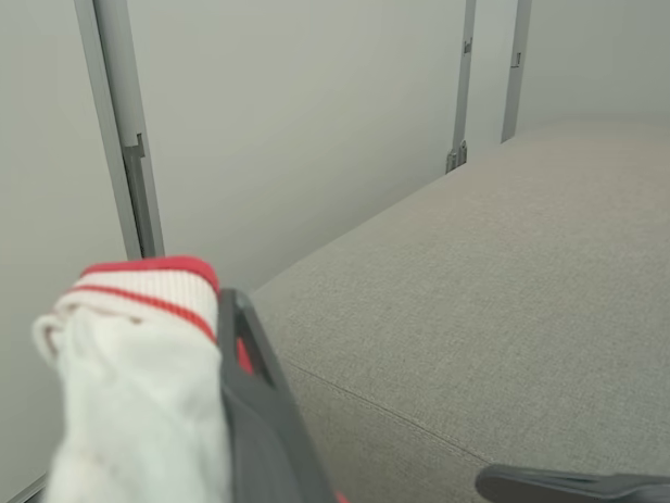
pixel [442, 261] distance to camera (inches): 25
pixel [37, 478] farther than pixel [408, 430] by (inches): 9
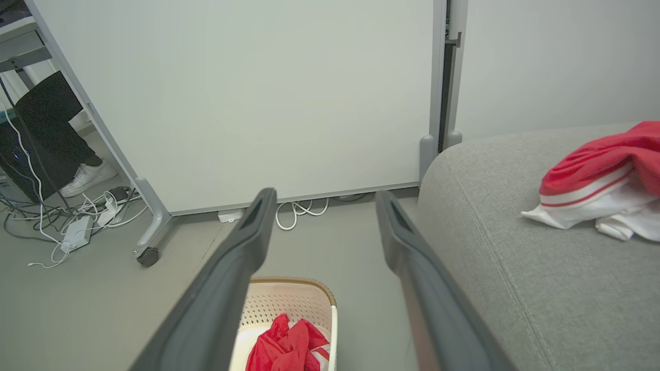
the basket at [294, 304] distance to camera (inches): 21
pixel [416, 176] farther than pixel [520, 154] by (inches): 18
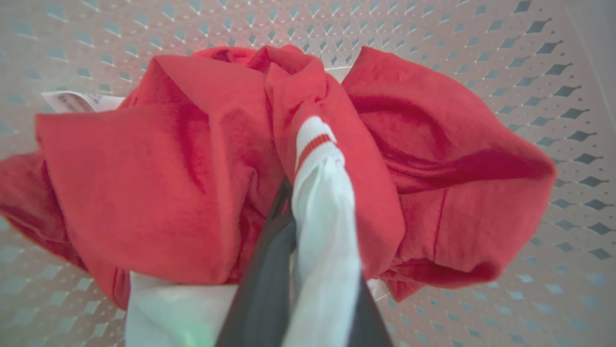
pixel [364, 28] distance to camera (inches): 6
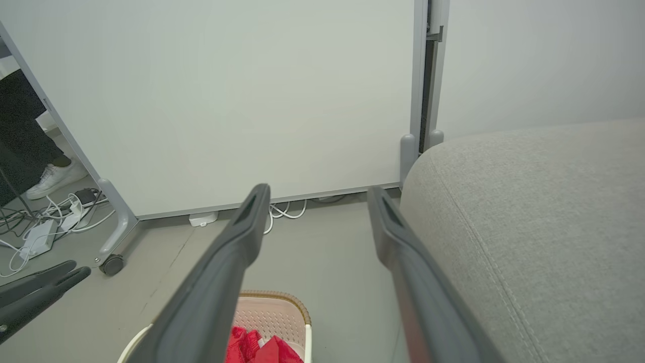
the castor at [113, 263] distance to camera (inches): 29
